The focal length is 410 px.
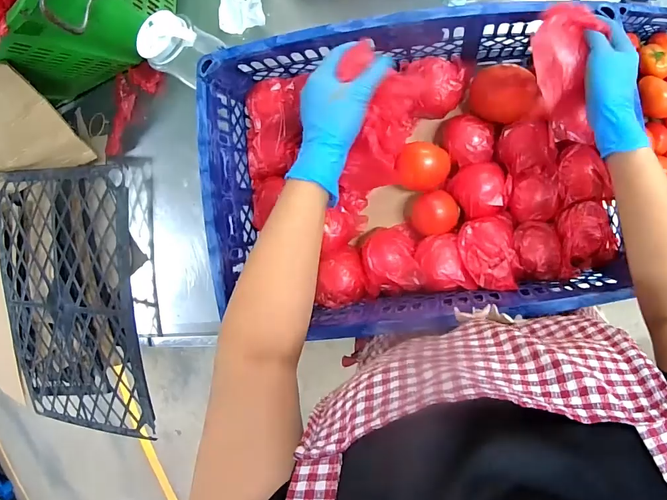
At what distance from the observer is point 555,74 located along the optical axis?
0.329 meters

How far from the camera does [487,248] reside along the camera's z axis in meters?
0.464

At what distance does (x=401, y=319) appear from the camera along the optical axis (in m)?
0.419

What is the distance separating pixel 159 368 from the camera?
1708 mm

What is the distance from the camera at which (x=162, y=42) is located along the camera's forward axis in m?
0.441

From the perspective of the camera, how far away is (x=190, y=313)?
704mm

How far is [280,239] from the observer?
0.367 metres

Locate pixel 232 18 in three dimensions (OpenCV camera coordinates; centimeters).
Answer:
(-18.6, -37.2, 58.8)

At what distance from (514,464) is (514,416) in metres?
0.027

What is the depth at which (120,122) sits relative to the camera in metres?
0.677

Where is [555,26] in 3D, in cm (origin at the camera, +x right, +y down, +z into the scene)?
(20.6, -21.9, 31.0)

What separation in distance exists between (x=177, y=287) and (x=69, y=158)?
303 millimetres

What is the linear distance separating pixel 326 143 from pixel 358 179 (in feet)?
0.256

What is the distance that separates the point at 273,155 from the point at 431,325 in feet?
0.976

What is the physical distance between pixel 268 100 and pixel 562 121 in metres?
0.381

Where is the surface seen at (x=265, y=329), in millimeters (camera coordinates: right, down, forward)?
(-60, 67, 341)

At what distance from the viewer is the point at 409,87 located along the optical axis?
36.6 cm

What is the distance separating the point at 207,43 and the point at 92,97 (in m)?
0.356
